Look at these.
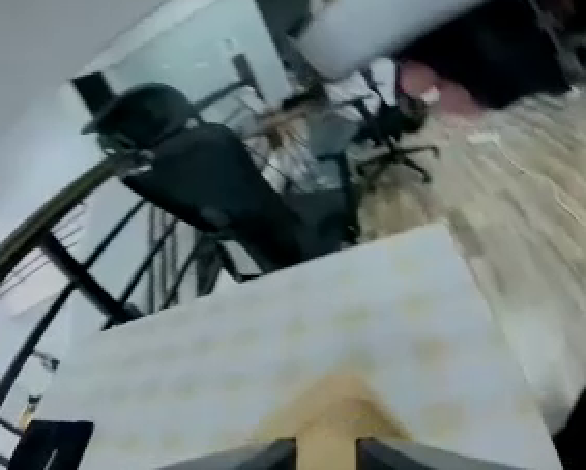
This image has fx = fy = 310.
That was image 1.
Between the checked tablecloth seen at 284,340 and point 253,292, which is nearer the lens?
the checked tablecloth seen at 284,340
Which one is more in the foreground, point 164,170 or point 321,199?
point 164,170
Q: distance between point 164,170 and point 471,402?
0.873 meters
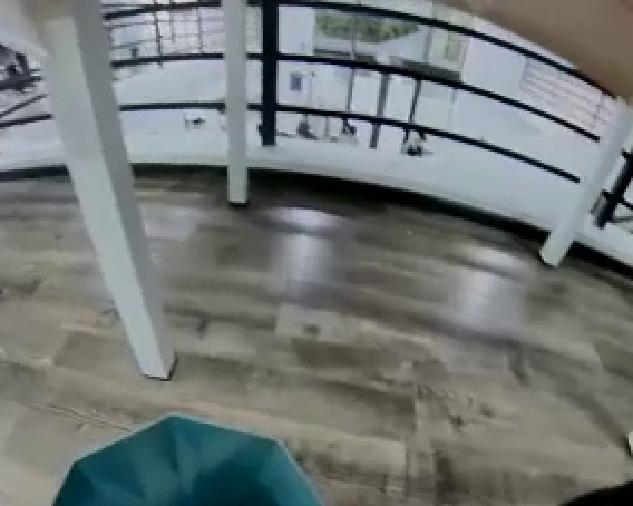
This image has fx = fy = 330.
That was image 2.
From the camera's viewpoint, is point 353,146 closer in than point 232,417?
no
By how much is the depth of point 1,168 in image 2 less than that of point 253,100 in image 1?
1.070 meters
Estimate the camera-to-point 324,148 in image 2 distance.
1.406 meters
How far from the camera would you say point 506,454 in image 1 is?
0.158 meters
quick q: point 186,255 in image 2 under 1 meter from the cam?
yes
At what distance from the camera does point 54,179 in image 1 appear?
4.171 meters
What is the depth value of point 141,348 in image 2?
0.487 meters
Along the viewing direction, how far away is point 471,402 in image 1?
0.201 meters
